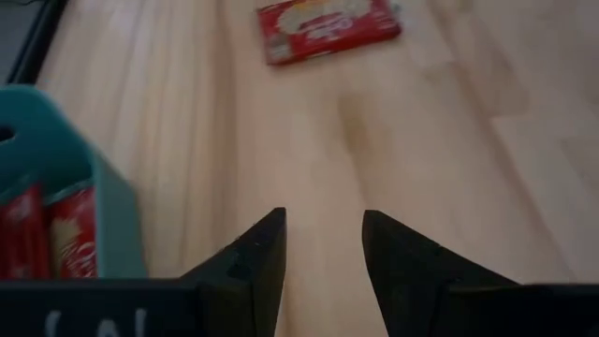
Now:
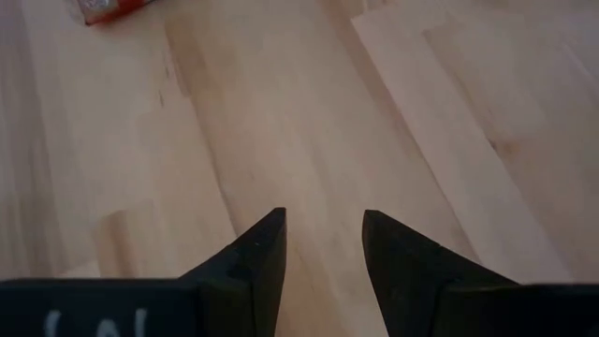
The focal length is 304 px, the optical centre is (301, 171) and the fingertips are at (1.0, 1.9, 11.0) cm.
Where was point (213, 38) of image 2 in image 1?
[374, 112]
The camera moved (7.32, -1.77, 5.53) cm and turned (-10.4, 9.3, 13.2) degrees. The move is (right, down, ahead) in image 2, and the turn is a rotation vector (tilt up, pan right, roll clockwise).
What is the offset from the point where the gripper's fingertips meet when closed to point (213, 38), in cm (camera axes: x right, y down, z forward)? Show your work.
Match in image 1: (374, 112)
Lens distortion: small
With the camera's turn undone = (374, 112) rotated by (10.4, -9.3, -13.2) degrees = (304, 44)
Parallax in x = 304 - 213 = 91 px
Pixels from centre = 304 - 301 = 3 px
Depth = (focal length * move right - pixels from centre * move ahead) / parallax = (304 * 7.32 - 3 * 5.53) / 91 = (2225.28 - 16.59) / 91 = 2208.69 / 91 = 24.3 cm
Right of the camera = (x - centre x) * depth / focal length = (213 - 301) * 24.3 / 304 = -7.0 cm
Down from the camera = (y - centre y) * depth / focal length = (38 - 171) * 24.3 / 304 = -10.6 cm
Offset = (right, down, depth) - fingertips = (-7.0, -10.6, 24.3) - (1.0, 1.9, 11.0) = (-8.0, -12.5, 13.3) cm
Would the fingertips close on that exact spot? no
